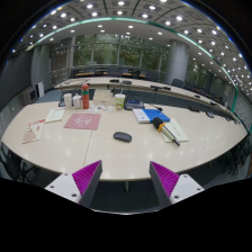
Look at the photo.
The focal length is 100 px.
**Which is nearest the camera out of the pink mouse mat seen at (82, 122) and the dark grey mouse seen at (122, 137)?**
the dark grey mouse

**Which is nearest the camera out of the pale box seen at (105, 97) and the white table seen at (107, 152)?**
the white table

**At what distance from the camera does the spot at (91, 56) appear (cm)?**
406.7 centimetres

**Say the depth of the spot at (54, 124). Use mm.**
619 millimetres

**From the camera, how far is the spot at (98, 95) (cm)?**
95.5 centimetres

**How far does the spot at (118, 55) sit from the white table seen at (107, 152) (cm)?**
556.0 centimetres

